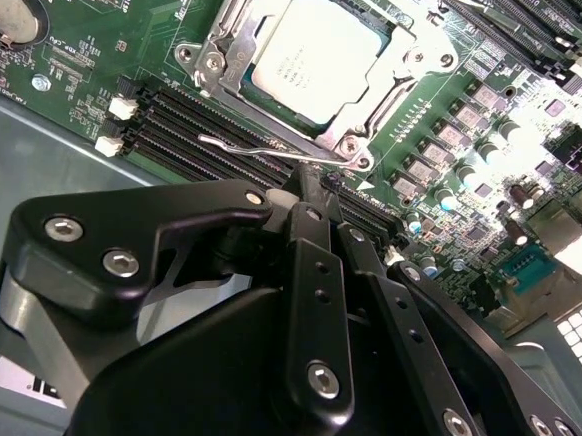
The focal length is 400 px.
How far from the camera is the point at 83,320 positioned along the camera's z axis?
6.7 centimetres

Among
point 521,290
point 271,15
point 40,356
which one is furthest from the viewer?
point 521,290

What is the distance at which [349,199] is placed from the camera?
0.650ft

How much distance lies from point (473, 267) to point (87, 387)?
8.34 inches

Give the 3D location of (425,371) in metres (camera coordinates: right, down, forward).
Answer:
(0.025, 0.029, 0.076)

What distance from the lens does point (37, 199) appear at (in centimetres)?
7.2

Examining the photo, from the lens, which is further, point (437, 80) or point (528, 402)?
point (437, 80)

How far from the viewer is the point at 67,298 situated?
66 mm

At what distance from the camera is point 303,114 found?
0.559 ft

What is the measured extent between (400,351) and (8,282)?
0.244 feet

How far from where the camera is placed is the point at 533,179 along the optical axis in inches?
7.56

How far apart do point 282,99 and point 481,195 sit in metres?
0.110

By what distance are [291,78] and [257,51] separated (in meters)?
0.017

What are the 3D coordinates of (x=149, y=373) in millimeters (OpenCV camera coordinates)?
(-21, 24, 59)

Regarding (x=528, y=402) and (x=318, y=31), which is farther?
(x=318, y=31)

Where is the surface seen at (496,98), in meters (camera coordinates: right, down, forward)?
(0.085, -0.050, 0.164)

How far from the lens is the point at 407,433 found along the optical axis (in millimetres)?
69

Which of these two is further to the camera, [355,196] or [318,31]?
[355,196]

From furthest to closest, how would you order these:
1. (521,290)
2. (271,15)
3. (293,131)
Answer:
(521,290)
(293,131)
(271,15)

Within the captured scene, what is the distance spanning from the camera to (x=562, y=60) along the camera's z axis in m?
0.152

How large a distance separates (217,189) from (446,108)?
12.0 centimetres

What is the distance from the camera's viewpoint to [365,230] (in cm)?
20.8

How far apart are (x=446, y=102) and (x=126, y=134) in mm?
142
